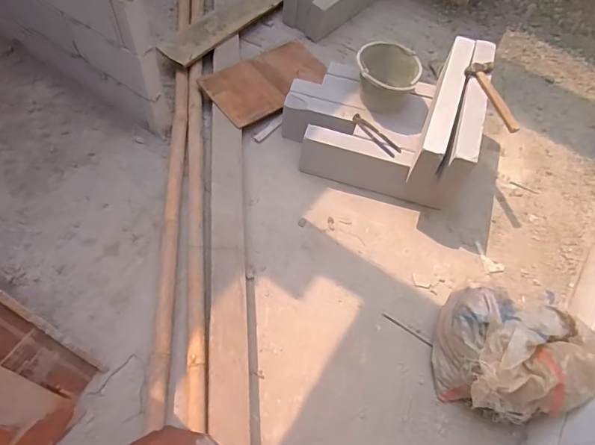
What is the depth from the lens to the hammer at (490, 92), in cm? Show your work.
Edges: (470, 65), (519, 129)
Real span parallel to the image plane ≈ 27.6 cm
Span in pixels = √((519 − 470)² + (129 − 65)²) = 81 px
Focal length ≈ 450 px
Depth = focal length × real span ÷ span in pixels = 450 × 27.6 ÷ 81 = 153.3 cm
